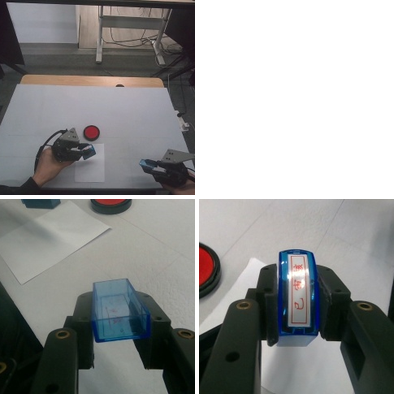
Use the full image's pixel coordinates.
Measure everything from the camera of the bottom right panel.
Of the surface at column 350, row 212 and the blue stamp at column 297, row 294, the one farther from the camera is the surface at column 350, row 212.
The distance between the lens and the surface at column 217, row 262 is 17.7 centimetres.
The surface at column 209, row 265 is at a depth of 17.4 centimetres.
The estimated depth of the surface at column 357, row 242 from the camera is 26.1 centimetres.
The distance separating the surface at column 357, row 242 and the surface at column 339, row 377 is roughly 18.6 centimetres.
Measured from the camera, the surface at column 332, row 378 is 16.3 centimetres away.
